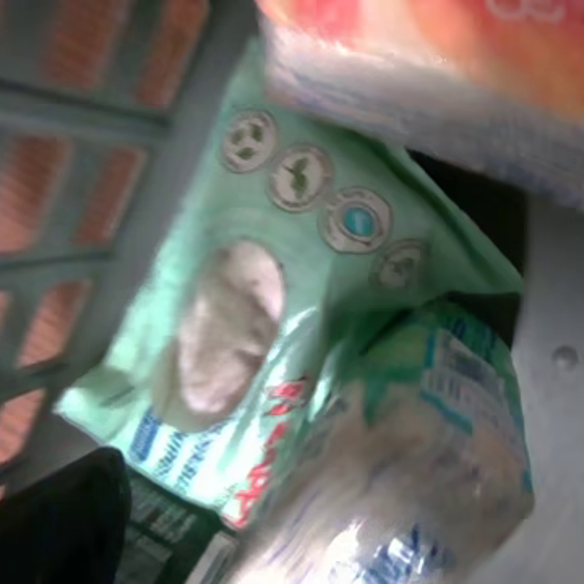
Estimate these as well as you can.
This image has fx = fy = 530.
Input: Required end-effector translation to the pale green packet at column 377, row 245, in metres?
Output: 0.002 m to the right, 0.034 m up and 0.027 m forward
